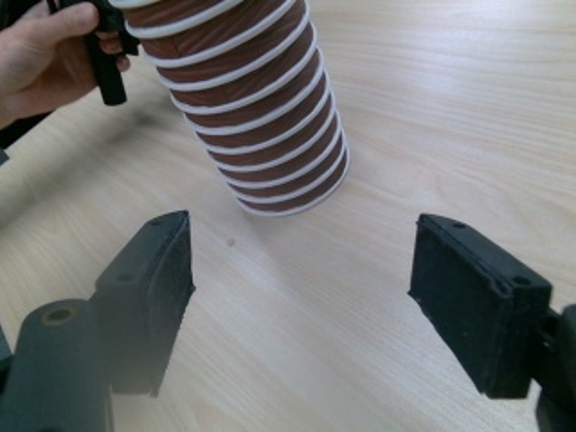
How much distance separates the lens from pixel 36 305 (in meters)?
0.278

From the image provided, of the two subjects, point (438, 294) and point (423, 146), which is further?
point (423, 146)

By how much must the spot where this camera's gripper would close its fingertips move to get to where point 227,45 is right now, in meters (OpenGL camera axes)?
(-0.029, 0.080, -0.055)

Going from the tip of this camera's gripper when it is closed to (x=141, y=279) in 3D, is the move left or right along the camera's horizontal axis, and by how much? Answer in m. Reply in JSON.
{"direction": "left", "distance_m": 0.029}

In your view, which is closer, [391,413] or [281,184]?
[391,413]

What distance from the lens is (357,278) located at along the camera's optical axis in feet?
0.691

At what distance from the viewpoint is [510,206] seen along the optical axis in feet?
0.684

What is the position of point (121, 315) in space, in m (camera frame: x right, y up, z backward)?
(-0.030, -0.018, -0.069)

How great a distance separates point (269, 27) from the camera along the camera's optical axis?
0.571ft

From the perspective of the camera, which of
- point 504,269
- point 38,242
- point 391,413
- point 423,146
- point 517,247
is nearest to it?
point 504,269

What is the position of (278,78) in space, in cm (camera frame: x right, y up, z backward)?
(-0.5, 6.6, -18.8)

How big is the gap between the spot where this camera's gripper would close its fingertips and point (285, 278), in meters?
0.116

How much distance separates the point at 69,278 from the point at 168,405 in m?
0.144

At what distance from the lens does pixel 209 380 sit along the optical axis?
0.200 meters

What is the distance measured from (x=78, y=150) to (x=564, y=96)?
16.74 inches

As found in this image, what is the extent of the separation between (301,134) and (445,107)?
11.7 centimetres

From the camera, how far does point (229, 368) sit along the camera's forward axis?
0.201 metres

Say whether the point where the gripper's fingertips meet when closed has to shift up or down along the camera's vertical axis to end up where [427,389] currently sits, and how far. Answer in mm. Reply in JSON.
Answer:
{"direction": "down", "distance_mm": 67}

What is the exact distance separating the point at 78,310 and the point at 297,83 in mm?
162

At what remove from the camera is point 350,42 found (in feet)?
1.190

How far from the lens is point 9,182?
0.417 m

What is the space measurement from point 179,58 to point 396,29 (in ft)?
0.810

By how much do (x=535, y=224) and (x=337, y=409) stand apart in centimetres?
13.1

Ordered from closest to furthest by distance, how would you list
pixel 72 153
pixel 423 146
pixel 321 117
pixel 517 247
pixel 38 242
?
pixel 517 247 < pixel 321 117 < pixel 423 146 < pixel 38 242 < pixel 72 153

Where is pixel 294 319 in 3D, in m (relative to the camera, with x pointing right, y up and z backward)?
(0.003, -0.055, -0.207)

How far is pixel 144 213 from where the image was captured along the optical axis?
304mm
